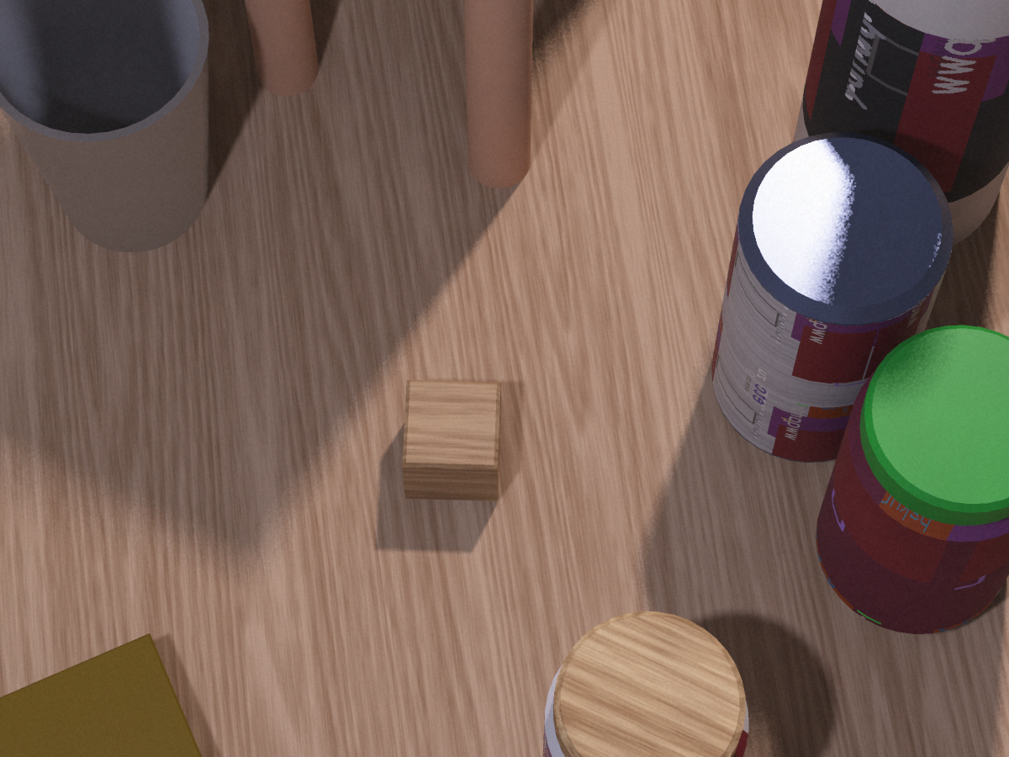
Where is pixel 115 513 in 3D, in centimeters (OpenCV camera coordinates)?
(-13.3, 4.6, 88.2)

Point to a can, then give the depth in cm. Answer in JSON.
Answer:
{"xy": [824, 287], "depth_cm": 78.1}

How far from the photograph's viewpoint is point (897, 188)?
79.4cm

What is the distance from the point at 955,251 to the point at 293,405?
242 millimetres

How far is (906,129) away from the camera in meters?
0.837

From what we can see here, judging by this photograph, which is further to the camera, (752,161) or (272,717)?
(752,161)

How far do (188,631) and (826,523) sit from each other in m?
0.216

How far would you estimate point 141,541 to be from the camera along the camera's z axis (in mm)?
878

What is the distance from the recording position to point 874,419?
76.9 centimetres

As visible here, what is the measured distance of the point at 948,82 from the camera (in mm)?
806

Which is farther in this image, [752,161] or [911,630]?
[752,161]

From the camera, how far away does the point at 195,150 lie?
0.875 meters

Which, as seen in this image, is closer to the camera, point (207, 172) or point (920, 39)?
point (920, 39)

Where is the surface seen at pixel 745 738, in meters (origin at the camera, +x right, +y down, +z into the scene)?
(0.072, 0.107, 0.768)

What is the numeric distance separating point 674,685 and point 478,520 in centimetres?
14.5

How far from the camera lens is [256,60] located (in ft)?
3.064

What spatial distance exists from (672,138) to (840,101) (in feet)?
0.336

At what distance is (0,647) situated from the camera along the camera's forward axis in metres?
0.864

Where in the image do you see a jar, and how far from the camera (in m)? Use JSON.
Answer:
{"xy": [923, 484], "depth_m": 0.761}
